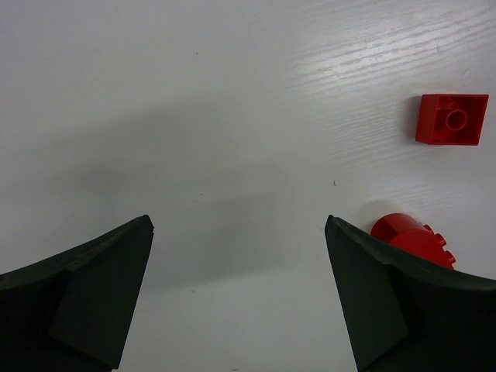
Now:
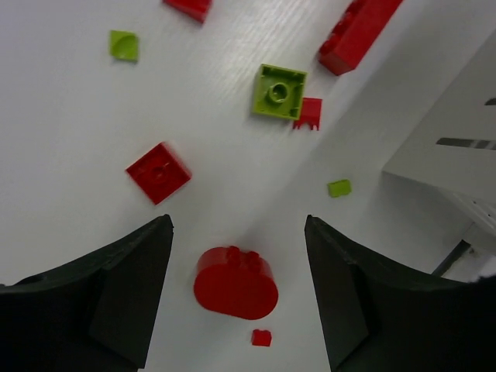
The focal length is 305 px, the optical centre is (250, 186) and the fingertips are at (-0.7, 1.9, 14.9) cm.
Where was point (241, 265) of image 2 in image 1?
[440, 244]
